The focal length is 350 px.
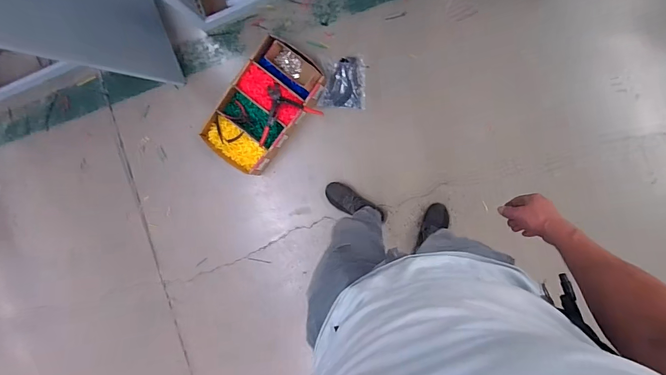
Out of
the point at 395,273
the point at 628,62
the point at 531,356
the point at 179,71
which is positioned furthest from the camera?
the point at 179,71

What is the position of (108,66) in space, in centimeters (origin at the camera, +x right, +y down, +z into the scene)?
(-89.1, -48.0, 138.0)

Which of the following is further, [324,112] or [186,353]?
[186,353]

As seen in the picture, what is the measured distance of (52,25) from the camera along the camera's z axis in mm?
1233

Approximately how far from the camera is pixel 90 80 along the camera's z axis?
1522 mm

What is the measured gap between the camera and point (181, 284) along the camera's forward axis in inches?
62.15

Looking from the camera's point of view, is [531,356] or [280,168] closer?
[531,356]

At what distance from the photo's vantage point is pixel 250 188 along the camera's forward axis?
150.5 cm

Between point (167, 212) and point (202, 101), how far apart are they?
534mm

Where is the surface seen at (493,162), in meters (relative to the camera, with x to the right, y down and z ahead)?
(0.649, -0.100, 1.402)

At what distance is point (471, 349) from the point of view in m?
0.269

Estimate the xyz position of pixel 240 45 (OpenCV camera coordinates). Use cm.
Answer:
(-39.2, -60.3, 148.1)

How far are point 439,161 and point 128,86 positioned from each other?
1.379 m

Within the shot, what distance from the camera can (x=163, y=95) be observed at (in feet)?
5.015

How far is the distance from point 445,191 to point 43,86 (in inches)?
72.13

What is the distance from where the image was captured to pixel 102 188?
5.249 ft

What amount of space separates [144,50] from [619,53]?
6.046 ft

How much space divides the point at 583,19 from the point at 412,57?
62.1 centimetres

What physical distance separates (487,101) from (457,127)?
0.493 ft

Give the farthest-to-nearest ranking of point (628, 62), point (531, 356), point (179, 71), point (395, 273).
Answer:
point (179, 71) → point (628, 62) → point (395, 273) → point (531, 356)

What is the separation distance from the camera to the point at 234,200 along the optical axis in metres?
1.545

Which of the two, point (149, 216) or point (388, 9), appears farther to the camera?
point (149, 216)

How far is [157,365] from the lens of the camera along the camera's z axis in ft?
5.415
